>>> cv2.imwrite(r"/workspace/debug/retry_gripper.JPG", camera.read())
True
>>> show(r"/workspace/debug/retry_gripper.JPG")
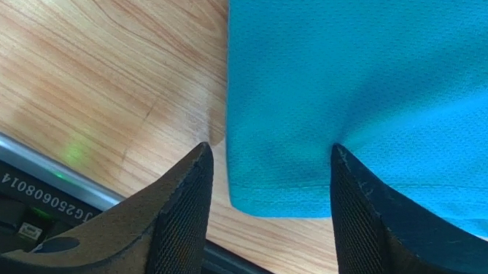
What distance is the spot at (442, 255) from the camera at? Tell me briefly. About 68 mm from the camera.
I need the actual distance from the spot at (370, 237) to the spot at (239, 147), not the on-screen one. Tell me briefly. Around 72 mm, point to point.
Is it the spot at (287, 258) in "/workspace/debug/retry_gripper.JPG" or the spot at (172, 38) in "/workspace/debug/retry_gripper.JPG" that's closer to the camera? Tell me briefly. The spot at (172, 38) in "/workspace/debug/retry_gripper.JPG", it seems.
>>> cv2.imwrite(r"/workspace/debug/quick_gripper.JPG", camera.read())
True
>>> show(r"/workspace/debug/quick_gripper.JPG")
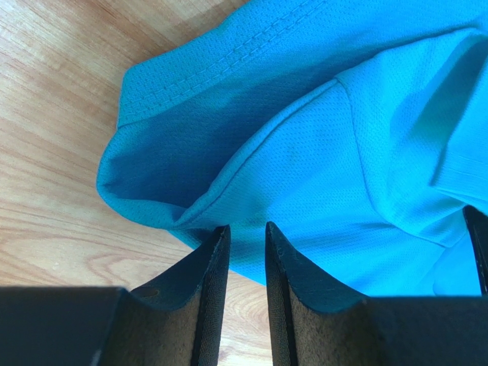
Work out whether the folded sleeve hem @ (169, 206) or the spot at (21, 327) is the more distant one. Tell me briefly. The folded sleeve hem @ (169, 206) sits farther back.
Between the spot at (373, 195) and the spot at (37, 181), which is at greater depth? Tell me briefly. The spot at (373, 195).
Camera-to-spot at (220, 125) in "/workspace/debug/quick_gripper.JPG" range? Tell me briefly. Roughly 121 mm.
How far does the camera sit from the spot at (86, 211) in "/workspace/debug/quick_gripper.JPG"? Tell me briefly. Somewhere near 121 mm.
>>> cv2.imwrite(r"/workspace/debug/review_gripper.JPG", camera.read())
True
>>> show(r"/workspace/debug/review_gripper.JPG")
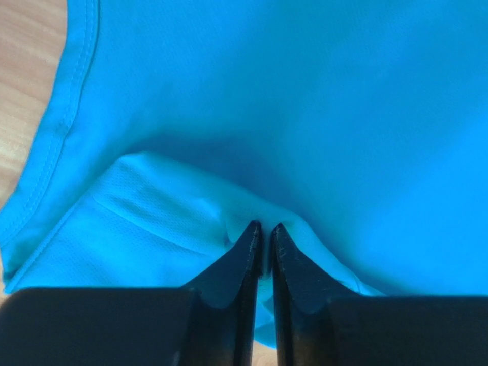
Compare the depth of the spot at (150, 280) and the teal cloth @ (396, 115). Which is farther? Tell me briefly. That would be the spot at (150, 280).
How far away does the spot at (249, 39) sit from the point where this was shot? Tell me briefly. Its depth is about 153 mm.
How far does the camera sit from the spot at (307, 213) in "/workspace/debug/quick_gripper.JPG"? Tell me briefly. That's 160 mm.
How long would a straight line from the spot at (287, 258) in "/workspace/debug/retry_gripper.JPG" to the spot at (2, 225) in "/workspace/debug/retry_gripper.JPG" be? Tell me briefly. Looks like 106 mm.
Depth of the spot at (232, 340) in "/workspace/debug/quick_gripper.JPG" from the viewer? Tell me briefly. Around 220 mm.
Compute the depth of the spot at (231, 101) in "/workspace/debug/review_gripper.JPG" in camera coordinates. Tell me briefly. I'd estimate 166 mm.
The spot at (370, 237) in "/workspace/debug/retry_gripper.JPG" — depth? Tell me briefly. I'd say 84 mm.
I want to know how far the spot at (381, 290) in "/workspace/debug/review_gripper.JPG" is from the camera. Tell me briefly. 229 mm.
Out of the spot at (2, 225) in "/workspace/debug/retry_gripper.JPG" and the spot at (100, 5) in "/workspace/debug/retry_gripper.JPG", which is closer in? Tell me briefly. I'd say the spot at (100, 5) in "/workspace/debug/retry_gripper.JPG".
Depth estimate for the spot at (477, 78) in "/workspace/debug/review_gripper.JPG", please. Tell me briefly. Approximately 163 mm.
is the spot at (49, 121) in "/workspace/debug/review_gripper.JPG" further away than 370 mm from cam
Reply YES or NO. NO
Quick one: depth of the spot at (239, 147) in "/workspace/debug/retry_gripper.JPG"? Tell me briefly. Roughly 151 mm.
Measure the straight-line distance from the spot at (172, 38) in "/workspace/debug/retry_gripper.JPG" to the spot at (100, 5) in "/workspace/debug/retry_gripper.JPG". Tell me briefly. It comes to 21 mm.
